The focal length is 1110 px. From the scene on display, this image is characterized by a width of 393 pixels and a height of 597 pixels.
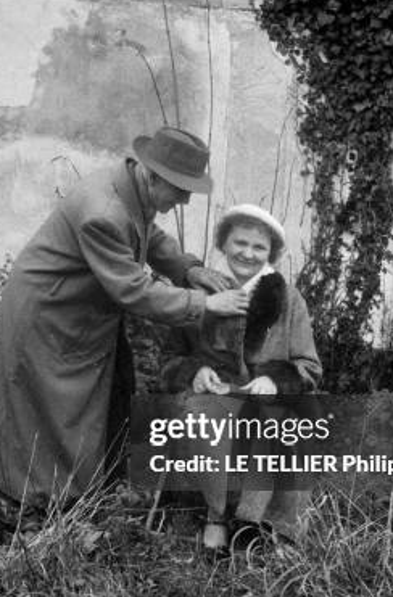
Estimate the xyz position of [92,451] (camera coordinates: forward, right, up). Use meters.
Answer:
(4.64, -0.43, -0.64)

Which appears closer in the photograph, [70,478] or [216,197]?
[70,478]

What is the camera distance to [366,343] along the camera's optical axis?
612cm

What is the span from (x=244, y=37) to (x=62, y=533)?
3.58m

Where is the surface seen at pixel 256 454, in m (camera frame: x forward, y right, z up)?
(4.37, 0.24, -0.62)

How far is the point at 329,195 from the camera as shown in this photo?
6617mm

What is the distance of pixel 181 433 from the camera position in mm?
4363

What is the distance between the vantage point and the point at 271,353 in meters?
4.38

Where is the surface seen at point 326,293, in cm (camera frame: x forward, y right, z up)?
(636, 75, 3)

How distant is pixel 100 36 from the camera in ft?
21.4

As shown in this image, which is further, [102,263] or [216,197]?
[216,197]

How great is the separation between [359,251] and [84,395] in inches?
102

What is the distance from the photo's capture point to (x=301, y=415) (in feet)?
14.4

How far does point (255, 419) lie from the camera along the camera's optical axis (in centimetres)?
433

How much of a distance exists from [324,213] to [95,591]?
3.13 metres

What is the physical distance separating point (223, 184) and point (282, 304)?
7.69 feet

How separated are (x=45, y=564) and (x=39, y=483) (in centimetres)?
50

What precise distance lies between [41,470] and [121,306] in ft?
2.66

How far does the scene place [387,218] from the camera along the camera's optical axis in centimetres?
671

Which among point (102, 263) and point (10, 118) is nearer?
point (102, 263)

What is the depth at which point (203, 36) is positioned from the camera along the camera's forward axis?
6.65 m
